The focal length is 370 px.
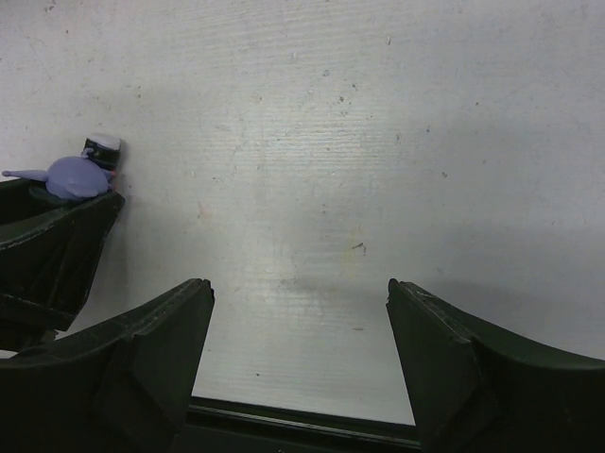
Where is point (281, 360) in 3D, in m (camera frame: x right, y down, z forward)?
(-0.012, 0.085, 0.232)

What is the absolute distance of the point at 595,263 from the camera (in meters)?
0.190

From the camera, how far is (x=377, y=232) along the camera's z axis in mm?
213

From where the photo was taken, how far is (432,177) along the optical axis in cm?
20.4

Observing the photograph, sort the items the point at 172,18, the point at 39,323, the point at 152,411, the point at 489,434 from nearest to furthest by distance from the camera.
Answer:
the point at 489,434 < the point at 152,411 < the point at 39,323 < the point at 172,18

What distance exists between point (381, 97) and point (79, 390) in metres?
0.194

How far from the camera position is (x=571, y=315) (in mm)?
194

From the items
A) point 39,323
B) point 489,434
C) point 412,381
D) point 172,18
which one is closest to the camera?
point 489,434

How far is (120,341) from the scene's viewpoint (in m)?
0.080

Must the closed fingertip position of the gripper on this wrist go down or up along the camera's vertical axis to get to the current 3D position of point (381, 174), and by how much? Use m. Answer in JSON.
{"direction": "up", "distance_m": 0.048}

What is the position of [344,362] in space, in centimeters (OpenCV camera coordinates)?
(2.6, 8.3, 22.3)

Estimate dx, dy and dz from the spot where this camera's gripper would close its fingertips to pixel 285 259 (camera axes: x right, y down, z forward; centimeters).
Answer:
(-0.6, 0.2, 7.7)

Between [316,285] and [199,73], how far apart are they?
0.490 ft

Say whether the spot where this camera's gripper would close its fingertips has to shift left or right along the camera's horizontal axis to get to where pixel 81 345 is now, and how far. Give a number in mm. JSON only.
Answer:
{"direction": "left", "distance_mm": 43}

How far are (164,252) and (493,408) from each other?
0.217 m

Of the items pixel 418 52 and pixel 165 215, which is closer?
pixel 418 52

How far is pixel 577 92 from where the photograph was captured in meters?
0.186

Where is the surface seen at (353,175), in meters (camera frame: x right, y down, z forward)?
(0.030, -0.029, 0.214)

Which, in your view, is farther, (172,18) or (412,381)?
(172,18)

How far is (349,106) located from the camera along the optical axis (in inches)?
8.33

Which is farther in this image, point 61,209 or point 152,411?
point 61,209

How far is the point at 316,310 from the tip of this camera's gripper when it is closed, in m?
0.083

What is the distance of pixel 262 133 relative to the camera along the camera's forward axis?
0.224 m

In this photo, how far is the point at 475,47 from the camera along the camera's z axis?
0.640 feet

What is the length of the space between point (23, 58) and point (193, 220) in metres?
0.172

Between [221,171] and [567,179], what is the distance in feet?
0.629
